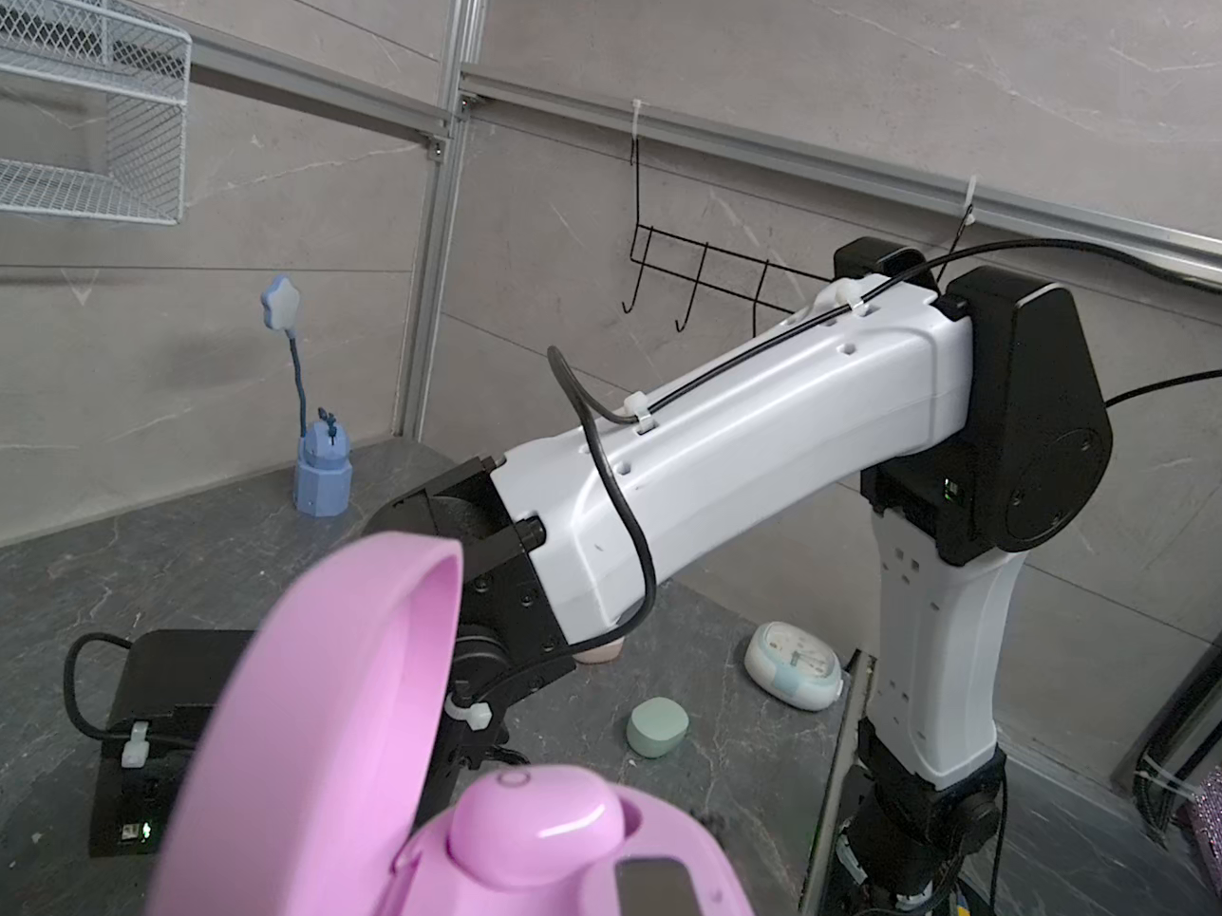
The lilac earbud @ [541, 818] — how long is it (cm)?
The actual length of the lilac earbud @ [541, 818] is close to 2.1cm.

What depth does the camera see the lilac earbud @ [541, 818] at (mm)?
Measured from the camera, the lilac earbud @ [541, 818] is 74mm away.

